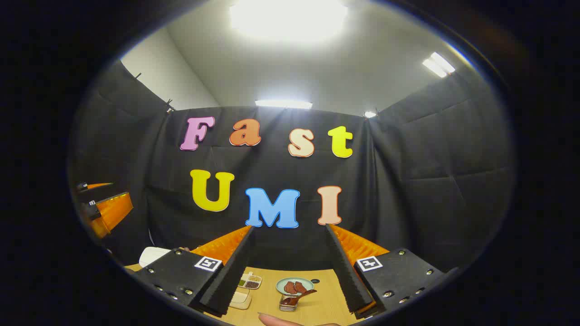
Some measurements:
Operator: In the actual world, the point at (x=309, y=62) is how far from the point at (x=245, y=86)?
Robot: ~4.6 feet
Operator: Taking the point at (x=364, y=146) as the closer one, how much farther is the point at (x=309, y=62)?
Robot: ~2.5 feet
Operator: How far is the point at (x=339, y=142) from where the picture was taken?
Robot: ~3.5 feet
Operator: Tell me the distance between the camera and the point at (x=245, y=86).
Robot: ~8.1 feet
